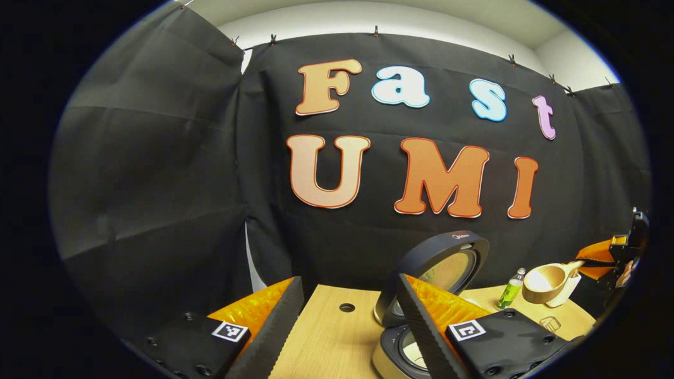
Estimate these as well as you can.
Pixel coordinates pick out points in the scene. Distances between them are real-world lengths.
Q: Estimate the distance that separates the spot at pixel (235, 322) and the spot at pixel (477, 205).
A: From the spot at pixel (235, 322) to the spot at pixel (477, 205) it is 32.6 inches.
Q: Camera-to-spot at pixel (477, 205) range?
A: The camera sees the spot at pixel (477, 205) at a depth of 25.5 inches.
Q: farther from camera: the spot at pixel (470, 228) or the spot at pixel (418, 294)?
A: Of the two, the spot at pixel (470, 228) and the spot at pixel (418, 294), the farther is the spot at pixel (470, 228).
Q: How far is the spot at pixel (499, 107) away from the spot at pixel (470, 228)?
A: The estimated distance from the spot at pixel (470, 228) to the spot at pixel (499, 107) is 24.2 inches.
